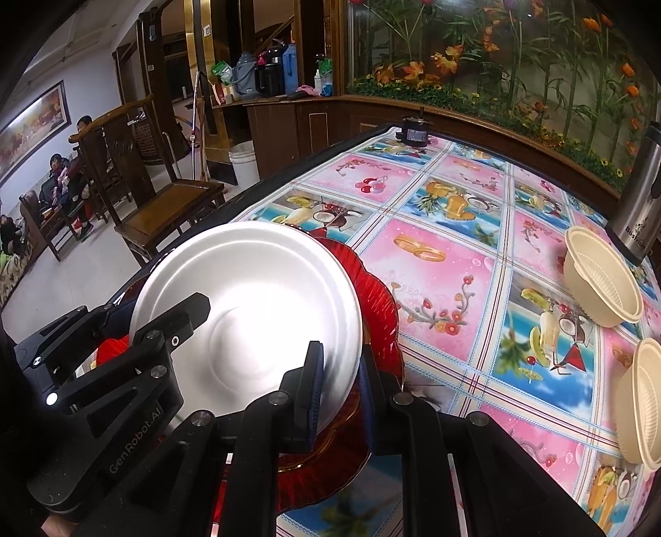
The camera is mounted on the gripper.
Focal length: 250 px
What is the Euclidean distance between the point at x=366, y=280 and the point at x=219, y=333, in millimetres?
They're about 102mm apart.
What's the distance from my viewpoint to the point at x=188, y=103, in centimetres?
I'd say 298.5cm.
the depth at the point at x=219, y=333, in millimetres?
154mm from the camera.
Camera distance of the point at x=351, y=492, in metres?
About 0.109m from the camera.
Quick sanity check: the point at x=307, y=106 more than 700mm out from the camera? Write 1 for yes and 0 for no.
1
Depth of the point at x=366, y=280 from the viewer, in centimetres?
Approximately 15.5cm.
